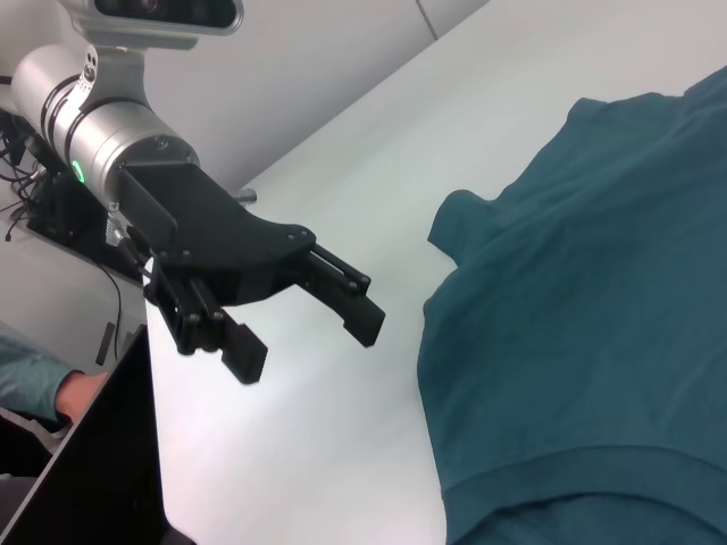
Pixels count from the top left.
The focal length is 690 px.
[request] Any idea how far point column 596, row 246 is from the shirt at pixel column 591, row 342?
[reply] That's roughly 6.9 cm.
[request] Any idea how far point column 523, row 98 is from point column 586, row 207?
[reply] That's roughly 18.4 cm.
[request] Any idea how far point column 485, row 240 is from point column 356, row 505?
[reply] That's roughly 19.3 cm.
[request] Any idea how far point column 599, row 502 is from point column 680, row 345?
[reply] That's roughly 8.8 cm.
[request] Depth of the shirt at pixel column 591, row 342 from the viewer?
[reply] That's 36.7 cm.
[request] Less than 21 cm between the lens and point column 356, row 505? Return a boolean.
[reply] False
